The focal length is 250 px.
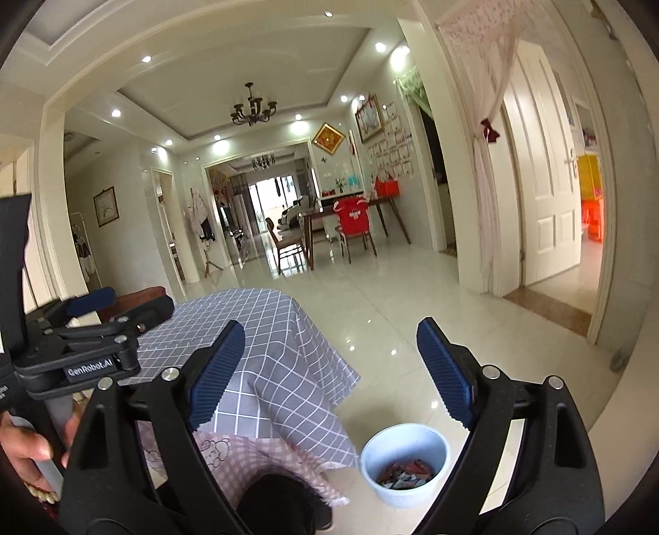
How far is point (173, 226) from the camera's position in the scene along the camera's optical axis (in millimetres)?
3792

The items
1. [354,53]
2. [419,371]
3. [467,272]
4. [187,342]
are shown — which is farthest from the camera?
[354,53]

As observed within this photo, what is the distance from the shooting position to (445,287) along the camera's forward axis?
1904mm

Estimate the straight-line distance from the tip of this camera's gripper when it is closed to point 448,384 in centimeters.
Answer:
6.7

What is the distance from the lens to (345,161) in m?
4.67

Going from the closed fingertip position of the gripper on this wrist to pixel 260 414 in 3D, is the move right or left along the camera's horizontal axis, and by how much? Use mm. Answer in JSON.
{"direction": "left", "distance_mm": 109}

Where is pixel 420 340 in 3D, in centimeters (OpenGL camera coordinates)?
(4.2, -4.1, -11.0)

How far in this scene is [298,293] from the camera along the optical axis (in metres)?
2.55

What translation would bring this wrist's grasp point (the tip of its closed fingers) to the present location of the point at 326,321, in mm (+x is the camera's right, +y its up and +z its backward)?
(-35, -473, -1727)

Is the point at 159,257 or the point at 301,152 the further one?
the point at 301,152

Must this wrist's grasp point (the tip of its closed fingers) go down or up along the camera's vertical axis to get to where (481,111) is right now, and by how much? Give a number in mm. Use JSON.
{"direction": "up", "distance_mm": 877}

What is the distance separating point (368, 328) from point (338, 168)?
3729 mm

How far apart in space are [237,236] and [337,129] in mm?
2904

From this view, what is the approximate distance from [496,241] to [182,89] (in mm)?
3457

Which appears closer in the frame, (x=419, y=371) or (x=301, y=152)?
(x=419, y=371)

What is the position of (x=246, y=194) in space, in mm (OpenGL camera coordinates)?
(-1746, 1212, -4916)

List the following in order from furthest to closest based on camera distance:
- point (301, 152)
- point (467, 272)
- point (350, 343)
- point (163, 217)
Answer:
point (301, 152)
point (163, 217)
point (467, 272)
point (350, 343)

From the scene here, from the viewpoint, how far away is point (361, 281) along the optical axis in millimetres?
2501

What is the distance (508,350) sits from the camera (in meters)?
1.00

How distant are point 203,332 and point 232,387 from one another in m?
0.23

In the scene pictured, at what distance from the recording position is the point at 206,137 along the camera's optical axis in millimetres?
3785

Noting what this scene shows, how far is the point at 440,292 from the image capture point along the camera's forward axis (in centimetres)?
184.8

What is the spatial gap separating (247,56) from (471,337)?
10.345 ft

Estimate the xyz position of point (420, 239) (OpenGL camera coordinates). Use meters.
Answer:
(1.132, 0.181, -3.099)

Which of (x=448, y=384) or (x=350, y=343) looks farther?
(x=350, y=343)

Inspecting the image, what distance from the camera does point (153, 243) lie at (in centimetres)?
279.6

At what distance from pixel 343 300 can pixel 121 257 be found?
310.9 cm
